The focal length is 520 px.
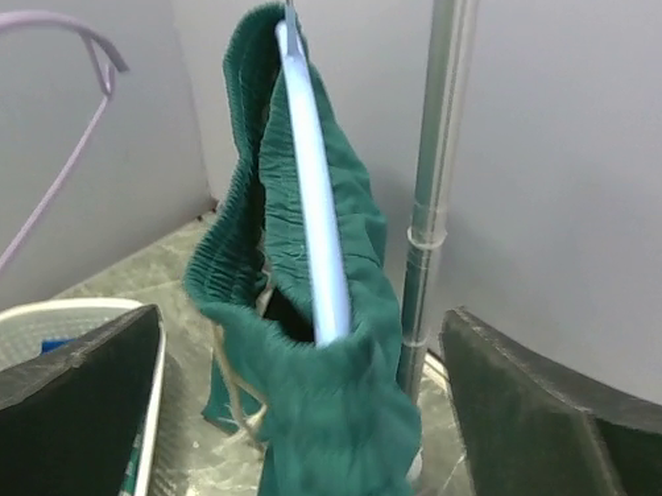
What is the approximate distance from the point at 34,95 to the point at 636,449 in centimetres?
71.6

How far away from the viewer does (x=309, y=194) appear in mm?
178

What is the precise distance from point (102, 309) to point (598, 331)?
0.55m

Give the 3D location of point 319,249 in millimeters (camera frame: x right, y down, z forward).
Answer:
(-4, 1, 169)

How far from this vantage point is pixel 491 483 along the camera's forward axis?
107mm

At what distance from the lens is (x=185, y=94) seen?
0.77m

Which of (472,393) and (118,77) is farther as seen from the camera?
(118,77)

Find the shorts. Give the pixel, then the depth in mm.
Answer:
(332,442), 156 mm

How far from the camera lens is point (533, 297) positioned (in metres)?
0.51

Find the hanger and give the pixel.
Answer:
[313,205]

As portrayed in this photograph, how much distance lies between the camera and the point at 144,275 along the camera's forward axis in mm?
779

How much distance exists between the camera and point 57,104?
0.64 m

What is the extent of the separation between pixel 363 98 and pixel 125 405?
18.62 inches

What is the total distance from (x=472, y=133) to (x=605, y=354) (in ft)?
0.77

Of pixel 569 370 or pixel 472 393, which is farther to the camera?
pixel 472 393

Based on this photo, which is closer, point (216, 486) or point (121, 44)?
point (216, 486)

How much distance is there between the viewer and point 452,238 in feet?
1.81

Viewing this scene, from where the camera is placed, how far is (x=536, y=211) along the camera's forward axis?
45.9 centimetres

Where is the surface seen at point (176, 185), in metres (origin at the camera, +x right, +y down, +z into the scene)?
(-0.255, -0.103, 0.845)
